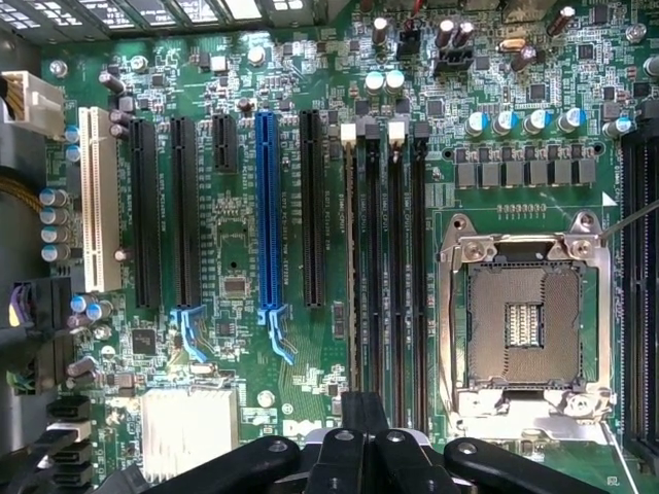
- Ignore everything else; how wide is the empty CPU socket?
(1) 10.6 centimeters
(2) 4.8 centimeters
- (2) 4.8 centimeters
- Give the 3D distance separating the empty CPU socket seen at (520, 323) and the green motherboard seen at (236, 207).
(1) 7.5 centimeters
(2) 3.9 centimeters
(3) 14.5 centimeters
- (3) 14.5 centimeters
